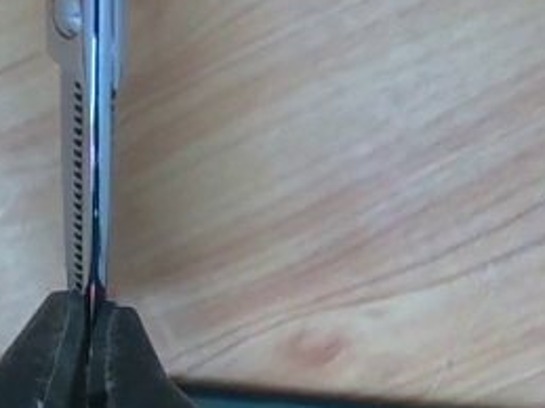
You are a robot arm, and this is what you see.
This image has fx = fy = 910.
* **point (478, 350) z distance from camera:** 7 inches
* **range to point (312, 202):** 6 inches
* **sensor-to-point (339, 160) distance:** 6 inches
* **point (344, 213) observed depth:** 6 inches
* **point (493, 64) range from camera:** 6 inches
